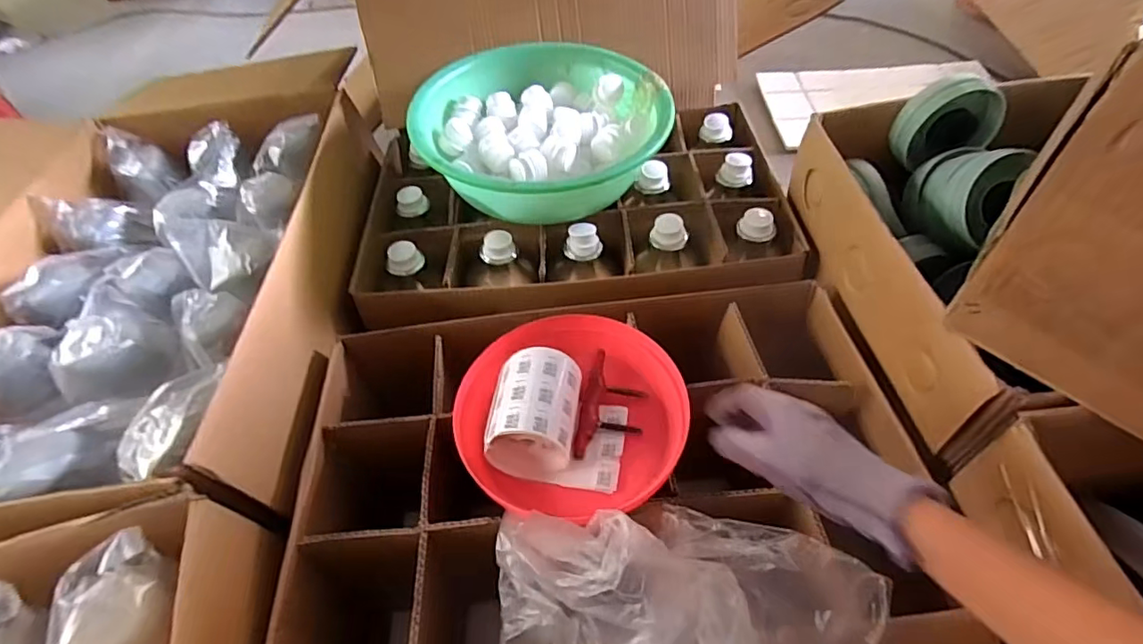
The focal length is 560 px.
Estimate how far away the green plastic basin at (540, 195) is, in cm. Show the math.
Edges: (406, 126), (674, 126)
Actual span across the line of sight ≈ 39.1 cm
Span in pixels = 674 − 406 = 268 px
Distance = focal length × actual span / span in pixels = 560 × 39.1 / 268 = 81.7 cm
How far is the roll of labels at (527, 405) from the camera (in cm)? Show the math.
Edges: (533, 346), (533, 480)
Actual span across the line of sight ≈ 13.5 cm
Span in pixels = 480 − 346 = 134 px
Distance = focal length × actual span / span in pixels = 560 × 13.5 / 134 = 56.4 cm
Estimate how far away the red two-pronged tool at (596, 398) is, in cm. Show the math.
Edges: (600, 349), (582, 458)
Actual span across the line of sight ≈ 11.7 cm
Span in pixels = √((600 − 582)² + (458 − 349)²) = 110 px
Distance = focal length × actual span / span in pixels = 560 × 11.7 / 110 = 59.6 cm
